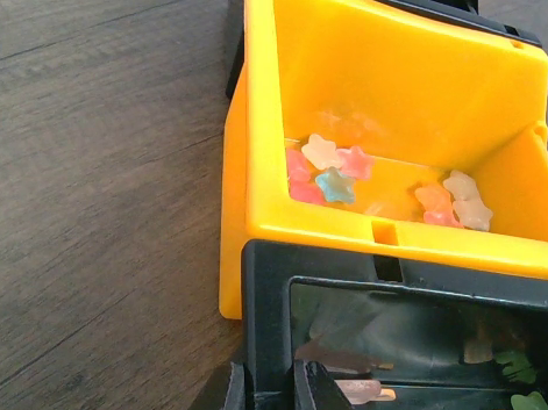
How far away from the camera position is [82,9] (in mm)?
257

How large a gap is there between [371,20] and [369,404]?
5.87 inches

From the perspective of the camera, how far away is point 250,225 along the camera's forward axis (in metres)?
0.103

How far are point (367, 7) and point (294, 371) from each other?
150mm

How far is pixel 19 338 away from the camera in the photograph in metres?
0.148

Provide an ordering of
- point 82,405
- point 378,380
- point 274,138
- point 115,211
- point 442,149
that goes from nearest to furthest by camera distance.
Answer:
point 274,138
point 82,405
point 378,380
point 115,211
point 442,149

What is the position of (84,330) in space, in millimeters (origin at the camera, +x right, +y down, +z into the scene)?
(-66, 44, 156)

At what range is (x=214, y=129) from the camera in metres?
0.233

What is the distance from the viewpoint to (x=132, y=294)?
0.169m

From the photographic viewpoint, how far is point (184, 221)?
0.195m

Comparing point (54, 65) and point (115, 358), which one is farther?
point (54, 65)

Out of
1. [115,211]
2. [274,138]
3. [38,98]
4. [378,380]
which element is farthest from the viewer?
[38,98]

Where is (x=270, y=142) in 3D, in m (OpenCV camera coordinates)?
(-0.001, -0.016, 0.119)

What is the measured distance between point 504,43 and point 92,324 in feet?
0.669

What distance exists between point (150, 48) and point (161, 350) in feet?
0.560

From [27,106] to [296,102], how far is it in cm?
12.3

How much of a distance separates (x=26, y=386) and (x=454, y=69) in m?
0.209

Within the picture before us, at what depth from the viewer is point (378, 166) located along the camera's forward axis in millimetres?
241

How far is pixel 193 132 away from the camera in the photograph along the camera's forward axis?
0.745ft

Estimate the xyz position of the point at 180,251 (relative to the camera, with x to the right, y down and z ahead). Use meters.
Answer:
(-0.038, 0.019, 0.186)

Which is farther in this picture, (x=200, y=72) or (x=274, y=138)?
(x=200, y=72)

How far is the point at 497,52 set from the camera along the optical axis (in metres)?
0.200

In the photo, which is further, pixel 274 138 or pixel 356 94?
pixel 356 94
